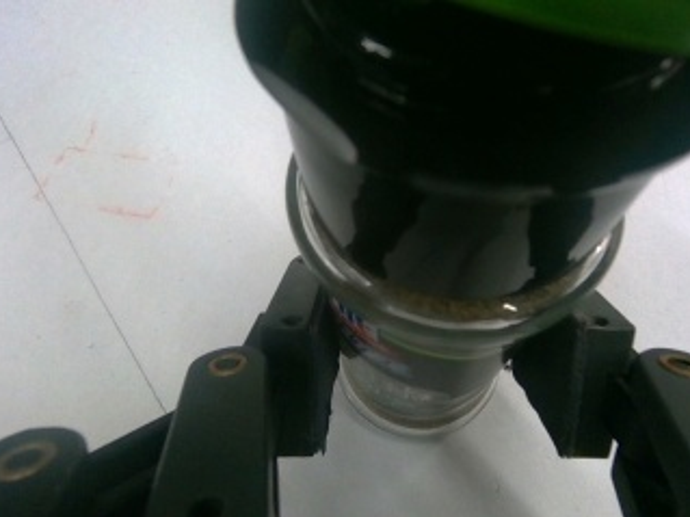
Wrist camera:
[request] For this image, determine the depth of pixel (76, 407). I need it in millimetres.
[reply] ~127mm
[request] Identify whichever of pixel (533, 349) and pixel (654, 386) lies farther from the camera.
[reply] pixel (533, 349)
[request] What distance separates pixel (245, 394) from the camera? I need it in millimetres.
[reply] ~60mm
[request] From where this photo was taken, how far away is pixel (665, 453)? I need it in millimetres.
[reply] ~52mm
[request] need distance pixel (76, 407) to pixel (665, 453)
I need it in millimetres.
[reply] ~131mm
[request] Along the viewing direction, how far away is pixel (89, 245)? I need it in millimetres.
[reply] ~151mm
